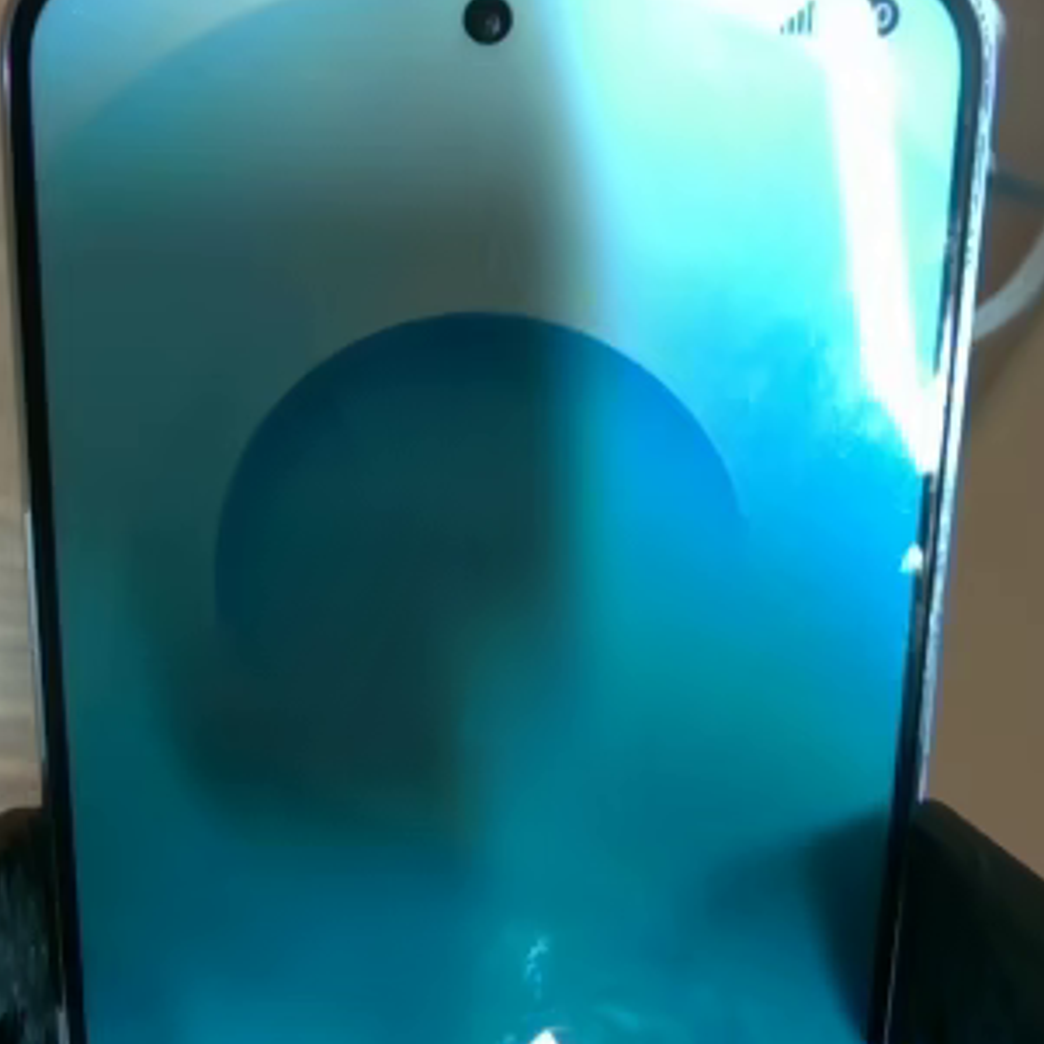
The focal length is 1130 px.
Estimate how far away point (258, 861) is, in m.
0.089
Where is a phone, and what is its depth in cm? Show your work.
Position in the image: (497, 209)
Opposite edges: (29, 515), (948, 515)
Size in pixels = 948 - 29 = 919 px
Real size ≈ 6.8 cm
Distance = focal length · real size / size in pixels = 1130 · 6.8 / 919 = 8.4 cm
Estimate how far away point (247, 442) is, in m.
0.083
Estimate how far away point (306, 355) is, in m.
0.081
